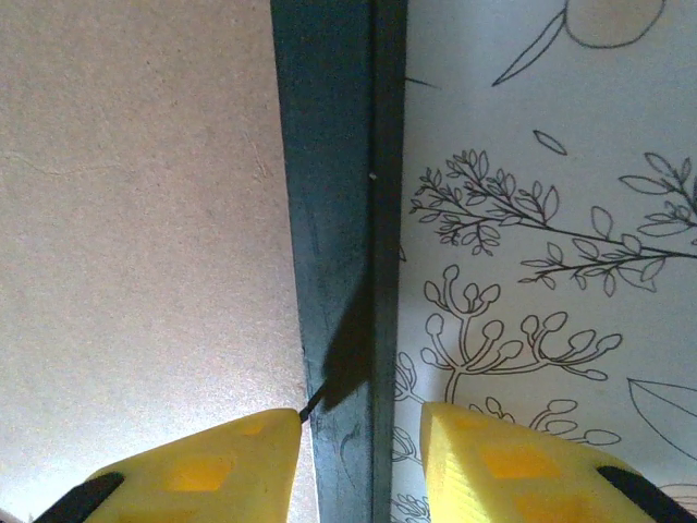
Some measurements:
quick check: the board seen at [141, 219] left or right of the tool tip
I'm going with left.
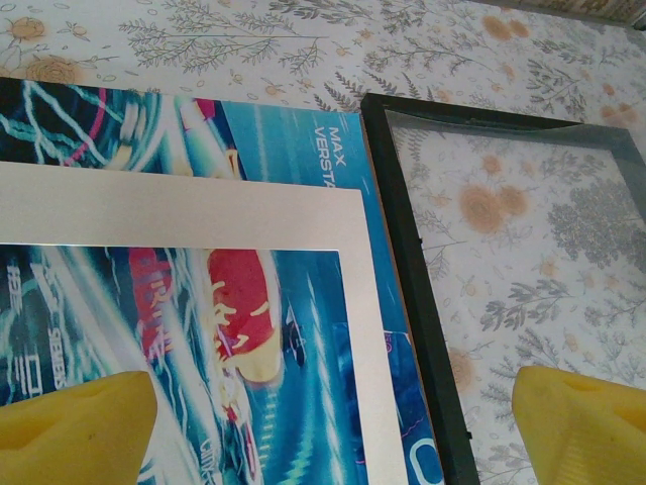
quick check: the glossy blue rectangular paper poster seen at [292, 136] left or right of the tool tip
I'm going with left.
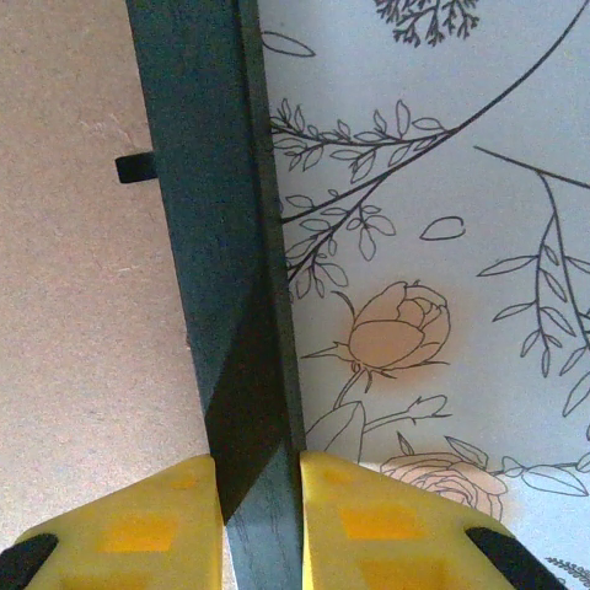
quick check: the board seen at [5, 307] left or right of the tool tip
I'm going with left.
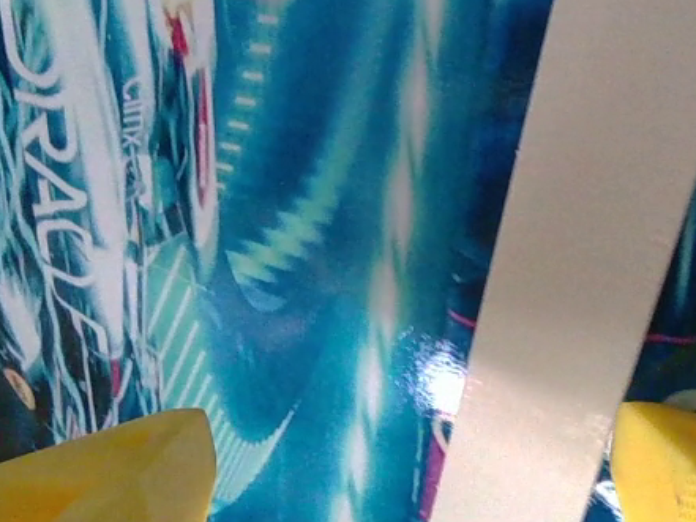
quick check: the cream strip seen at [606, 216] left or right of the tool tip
I'm going with right.
